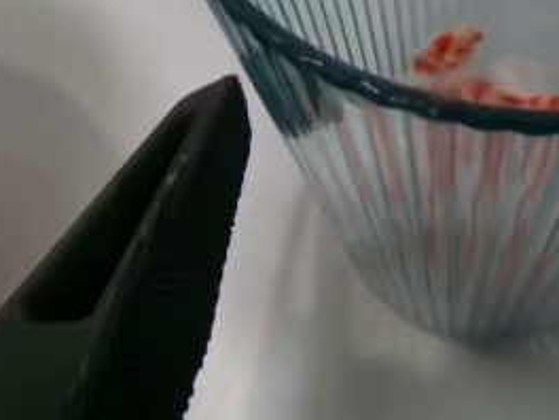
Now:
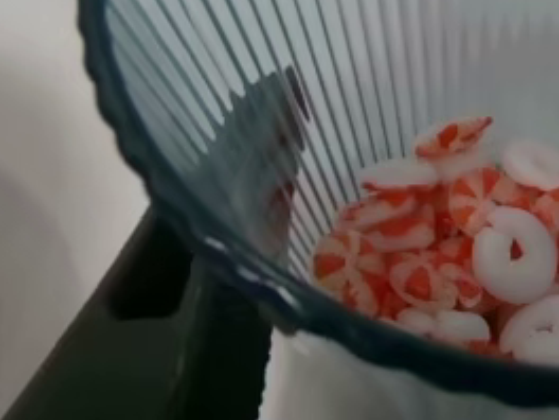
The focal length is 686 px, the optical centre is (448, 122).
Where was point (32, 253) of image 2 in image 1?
[78, 154]
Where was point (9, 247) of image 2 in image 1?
[58, 148]
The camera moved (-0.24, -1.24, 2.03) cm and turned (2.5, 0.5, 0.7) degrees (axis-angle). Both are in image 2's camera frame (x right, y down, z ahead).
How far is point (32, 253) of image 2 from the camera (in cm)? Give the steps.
Match in image 1: (78, 154)
Lens distortion: small
Without the rotation = (78, 154) rotated by (-2.5, -0.5, -0.7) degrees = (70, 189)
Shift in y = 189 - 253 = -64 px
Pixels from centre = 189 - 122 = 67 px
Depth = (focal length × move down - pixels from centre × move ahead) / shift = (686 × (-1.24) - 67 × 2.03) / (-64) = (-850.64 - 136.01) / (-64) = -986.65 / (-64) = 15.4 cm
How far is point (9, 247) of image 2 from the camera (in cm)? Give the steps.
Match in image 1: (58, 148)
Lens distortion: small
Without the rotation = (58, 148) rotated by (-2.5, -0.5, -0.7) degrees = (49, 183)
Shift in y = 183 - 247 = -64 px
Pixels from centre = 183 - 122 = 61 px
Depth = (focal length × move down - pixels from centre × move ahead) / shift = (686 × (-1.24) - 61 × 2.03) / (-64) = (-850.64 - 123.83) / (-64) = -974.47 / (-64) = 15.2 cm
